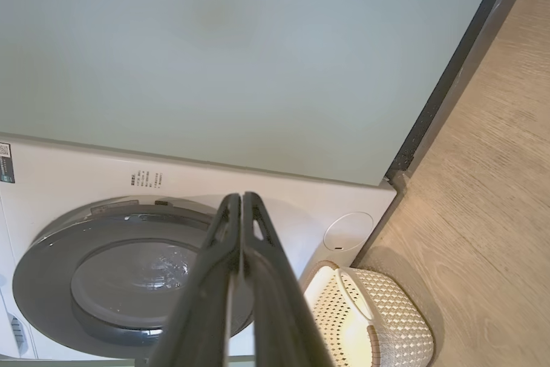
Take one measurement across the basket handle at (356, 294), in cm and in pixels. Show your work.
True size ≈ 11.0 cm
Edges: (338, 268), (378, 326)
Size in the image = √((378 − 338)² + (326 − 268)²) = 70 px
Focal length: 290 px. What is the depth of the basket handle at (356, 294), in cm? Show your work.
Depth = focal length × true size ÷ size in the image = 290 × 11.0 ÷ 70 = 45.6 cm
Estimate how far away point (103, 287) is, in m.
0.598
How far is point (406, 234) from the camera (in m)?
0.574
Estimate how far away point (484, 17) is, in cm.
43.8
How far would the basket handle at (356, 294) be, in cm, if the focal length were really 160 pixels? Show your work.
Depth = focal length × true size ÷ size in the image = 160 × 11.0 ÷ 70 = 25.1 cm
